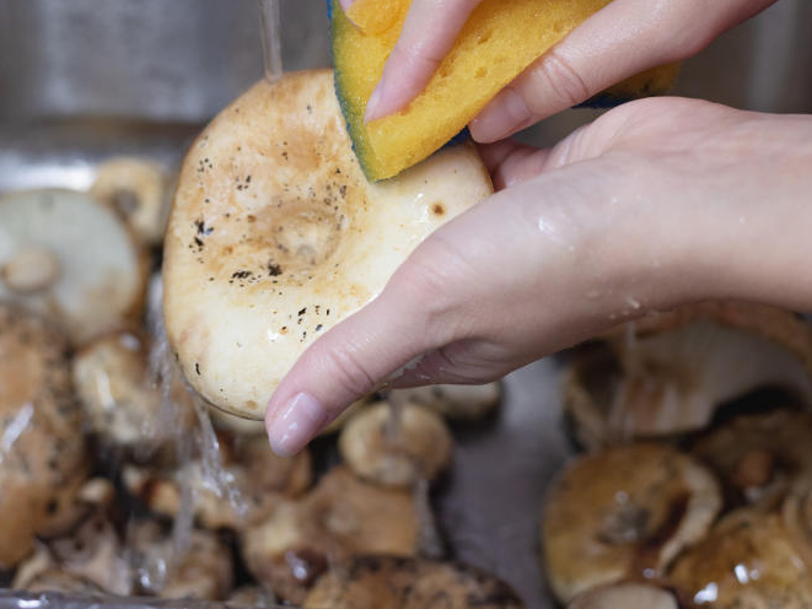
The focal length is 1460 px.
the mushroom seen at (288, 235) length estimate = 0.10 metres
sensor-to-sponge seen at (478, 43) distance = 0.37 metres
